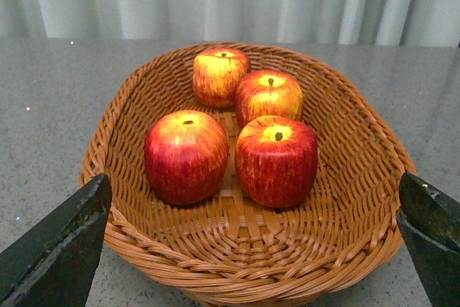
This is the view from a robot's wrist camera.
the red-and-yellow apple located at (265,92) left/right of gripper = right
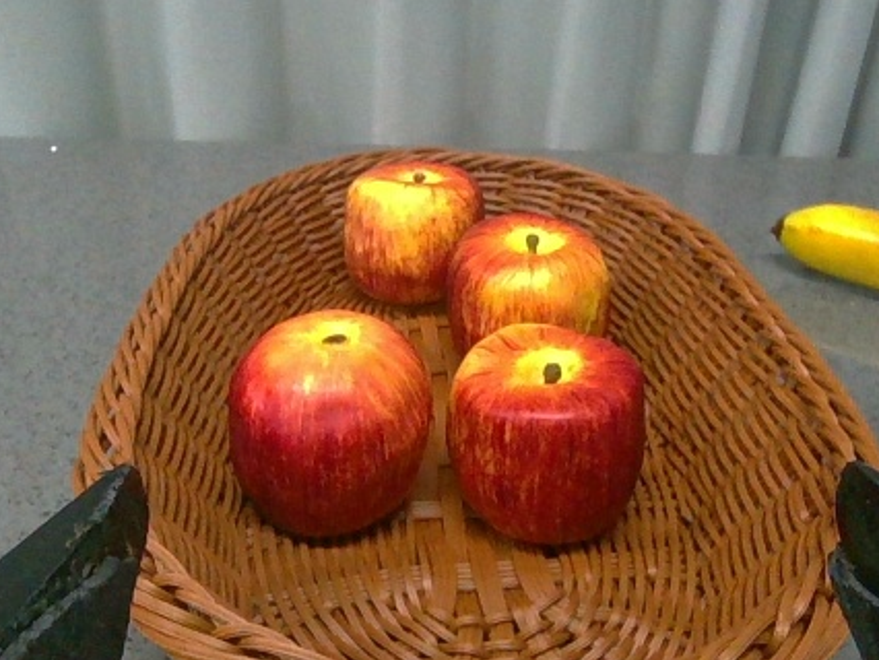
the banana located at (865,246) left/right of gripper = right
